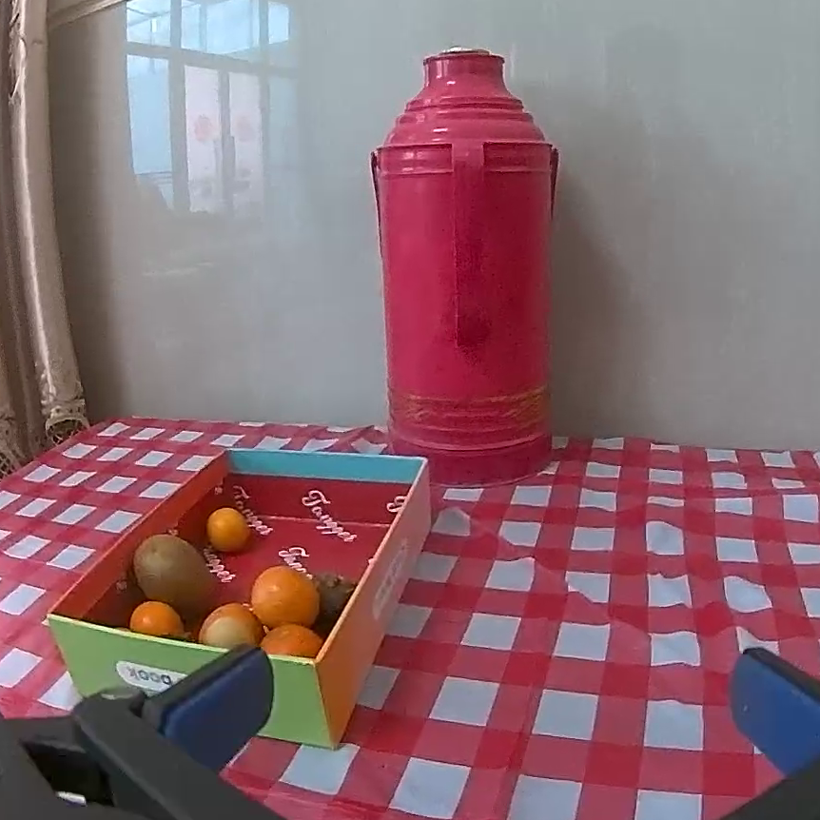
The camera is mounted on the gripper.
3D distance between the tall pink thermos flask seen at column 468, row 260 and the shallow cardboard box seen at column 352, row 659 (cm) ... 30.7
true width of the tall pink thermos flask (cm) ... 13.9
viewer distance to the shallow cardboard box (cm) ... 35.2
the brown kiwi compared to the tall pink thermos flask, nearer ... brown kiwi
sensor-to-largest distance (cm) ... 37.4
